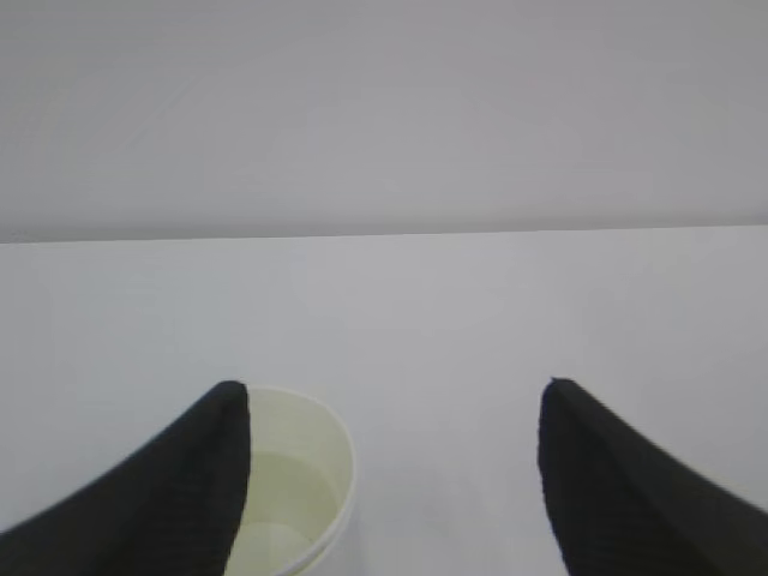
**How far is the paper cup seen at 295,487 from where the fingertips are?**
My estimate: 0.119 metres.

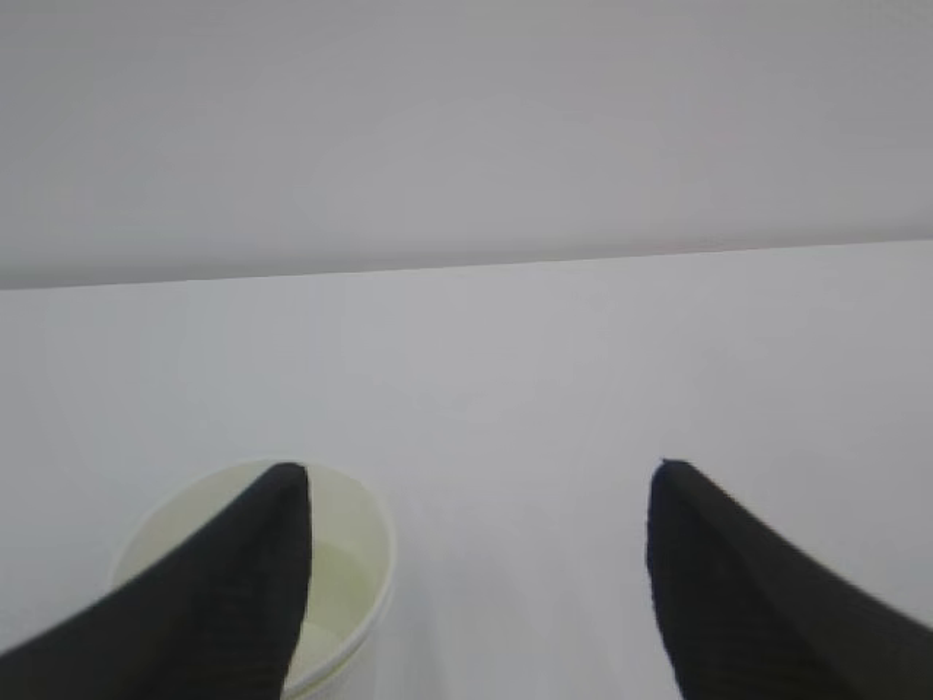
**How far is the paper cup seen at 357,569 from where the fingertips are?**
My estimate: 0.104 metres.

